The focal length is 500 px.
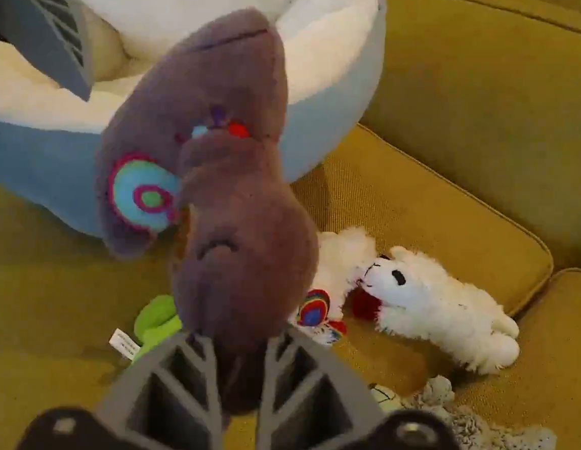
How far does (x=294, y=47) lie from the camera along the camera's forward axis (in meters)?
0.465

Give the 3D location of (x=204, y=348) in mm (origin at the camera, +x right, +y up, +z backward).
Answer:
(-18, -26, -101)

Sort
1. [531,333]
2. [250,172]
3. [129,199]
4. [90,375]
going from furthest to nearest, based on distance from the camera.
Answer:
1. [531,333]
2. [90,375]
3. [129,199]
4. [250,172]

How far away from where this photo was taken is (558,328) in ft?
1.635

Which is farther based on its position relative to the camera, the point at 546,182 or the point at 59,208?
the point at 546,182

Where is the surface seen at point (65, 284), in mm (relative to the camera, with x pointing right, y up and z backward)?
(-217, -60, -457)

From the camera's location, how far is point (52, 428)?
0.229 ft

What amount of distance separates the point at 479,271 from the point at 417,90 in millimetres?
314

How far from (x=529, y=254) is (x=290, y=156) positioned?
34.6 centimetres

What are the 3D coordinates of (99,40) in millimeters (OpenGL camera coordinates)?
(-247, 241, -603)

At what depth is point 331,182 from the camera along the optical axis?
2.044 ft

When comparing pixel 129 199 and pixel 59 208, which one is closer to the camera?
pixel 129 199

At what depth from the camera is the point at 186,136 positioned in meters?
0.131

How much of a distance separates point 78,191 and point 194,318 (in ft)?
1.061

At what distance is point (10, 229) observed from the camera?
50.6cm

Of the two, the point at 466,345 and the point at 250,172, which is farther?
the point at 466,345

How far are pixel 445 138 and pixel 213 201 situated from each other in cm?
66.4

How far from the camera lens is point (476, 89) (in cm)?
68.6

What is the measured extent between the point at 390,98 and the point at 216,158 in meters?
0.697

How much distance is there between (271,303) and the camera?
10.5 cm

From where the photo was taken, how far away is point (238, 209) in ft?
0.352

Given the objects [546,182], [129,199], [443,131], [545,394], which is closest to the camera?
[129,199]

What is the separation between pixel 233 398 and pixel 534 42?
0.706 meters
